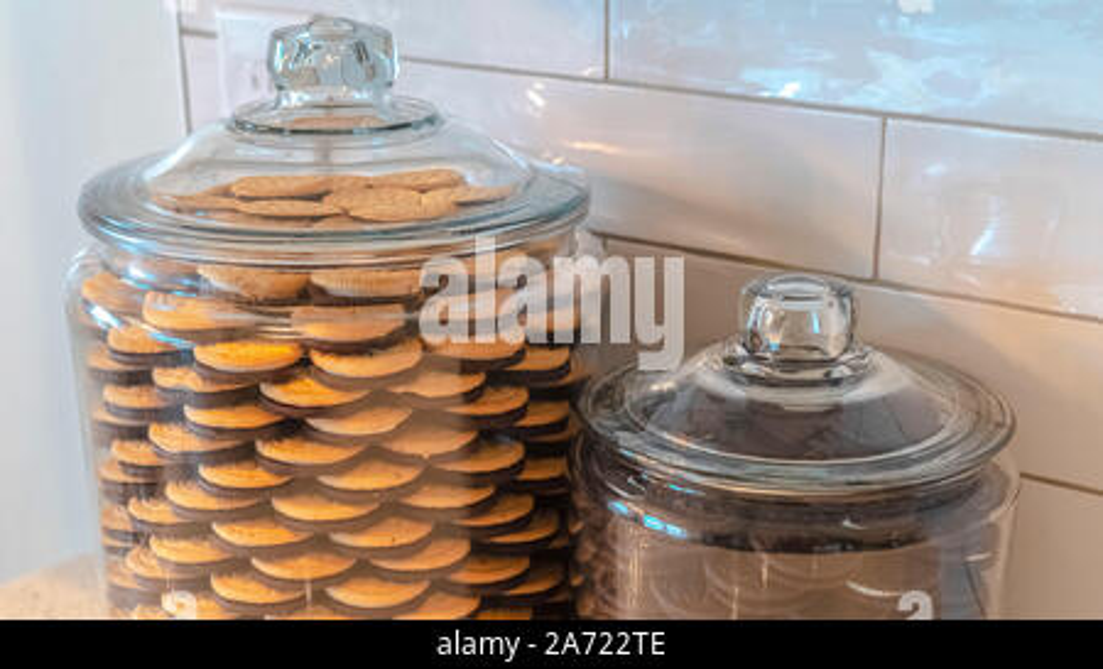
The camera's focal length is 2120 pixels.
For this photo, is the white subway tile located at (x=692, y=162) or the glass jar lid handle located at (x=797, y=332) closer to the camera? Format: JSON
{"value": "glass jar lid handle"}
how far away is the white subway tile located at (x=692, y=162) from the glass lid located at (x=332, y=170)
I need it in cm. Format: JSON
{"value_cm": 19.4}
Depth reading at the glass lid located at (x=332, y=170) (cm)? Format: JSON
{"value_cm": 94.5}
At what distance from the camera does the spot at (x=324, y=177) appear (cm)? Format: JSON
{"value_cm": 93.9}
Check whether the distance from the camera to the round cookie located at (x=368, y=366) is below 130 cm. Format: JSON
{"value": true}
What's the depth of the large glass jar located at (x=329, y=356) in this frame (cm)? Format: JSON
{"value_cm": 89.1}
